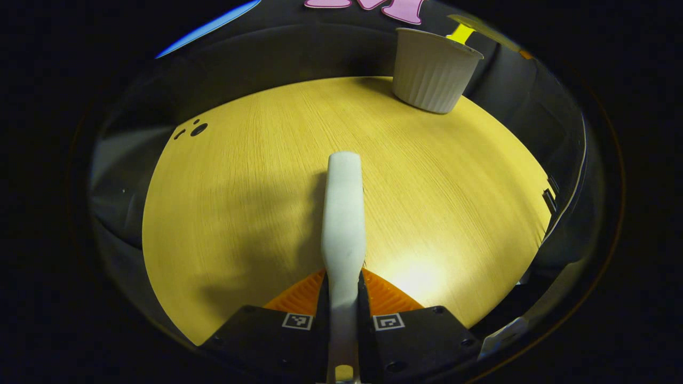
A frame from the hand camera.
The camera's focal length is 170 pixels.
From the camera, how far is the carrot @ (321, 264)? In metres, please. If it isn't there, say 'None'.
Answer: None
Point to the yellow wooden desktop, then give the depth in metres. If it isn't there, say 'None'.
Answer: (229, 202), 0.182 m
